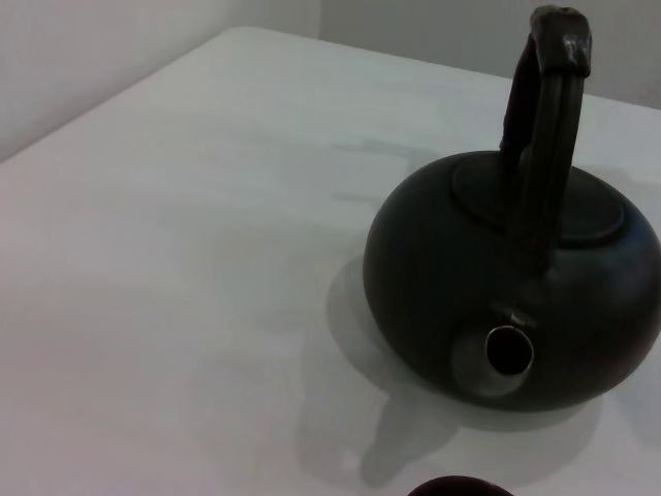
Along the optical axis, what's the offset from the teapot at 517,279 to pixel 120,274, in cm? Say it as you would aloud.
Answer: Ten centimetres.
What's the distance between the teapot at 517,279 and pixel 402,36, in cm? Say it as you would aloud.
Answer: Sixty-two centimetres.
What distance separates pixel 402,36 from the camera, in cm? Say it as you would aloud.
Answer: Seventy-nine centimetres.
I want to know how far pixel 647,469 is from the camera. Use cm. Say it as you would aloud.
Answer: Twenty-six centimetres.
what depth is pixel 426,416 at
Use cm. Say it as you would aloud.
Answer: Twenty-eight centimetres.
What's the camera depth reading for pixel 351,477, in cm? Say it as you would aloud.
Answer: Twenty-five centimetres.
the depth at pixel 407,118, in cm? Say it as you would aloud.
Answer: Fifty-three centimetres.
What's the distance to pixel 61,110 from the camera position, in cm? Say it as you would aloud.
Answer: Forty-six centimetres.
